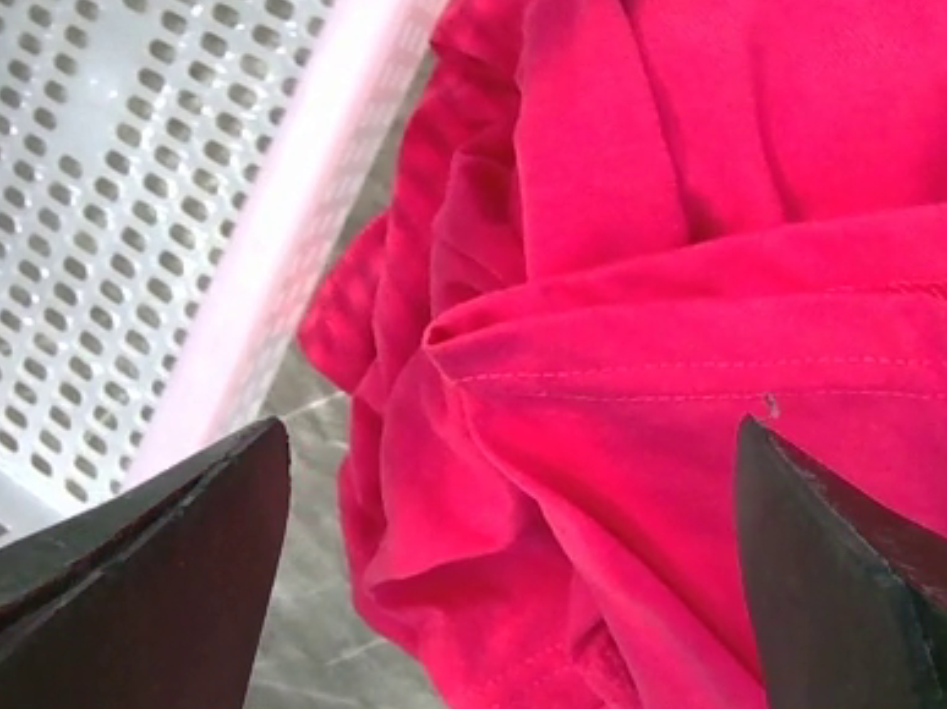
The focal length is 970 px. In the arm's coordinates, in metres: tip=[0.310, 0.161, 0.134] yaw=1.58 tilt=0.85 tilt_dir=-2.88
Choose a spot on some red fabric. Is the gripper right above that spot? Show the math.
Red fabric: at (823, 160)
Where the gripper would land: (590, 400)
Offset right in the picture ≈ 0.046 m
Offset up in the picture ≈ 0.050 m
Picture right, in the arm's axes = (cos(yaw), sin(yaw)) = (cos(1.58), sin(1.58)) = (-0.009, 1.000)
Picture up, in the arm's axes = (-sin(yaw), cos(yaw)) = (-1.000, -0.009)
Move = offset right · picture right + offset up · picture up = 0.046 · (-0.009, 1.000) + 0.050 · (-1.000, -0.009) = (-0.050, 0.046) m
Target = tip + move = (0.310, 0.161) + (-0.050, 0.046) = (0.260, 0.207) m
Length of the move = √((-0.050)² + 0.046²) = 0.068 m
Lined up (within 0.02 m)? 0.068 ≥ 0.02, so no
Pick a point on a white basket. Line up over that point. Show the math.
White basket: at (89, 8)
Where the gripper would land: (590, 400)
Offset right in the picture ≈ -0.186 m
Offset up in the picture ≈ 0.114 m
Picture right, in the arm's axes = (cos(yaw), sin(yaw)) = (cos(1.58), sin(1.58)) = (-0.009, 1.000)
Picture up, in the arm's axes = (-sin(yaw), cos(yaw)) = (-1.000, -0.009)
Move = offset right · picture right + offset up · picture up = -0.186 · (-0.009, 1.000) + 0.114 · (-1.000, -0.009) = (-0.112, -0.187) m
Target = tip + move = (0.310, 0.161) + (-0.112, -0.187) = (0.198, -0.026) m
Length of the move = √((-0.112)² + (-0.187)²) = 0.218 m
Lined up to begin with (within 0.02 m)? 0.218 ≥ 0.02, so no
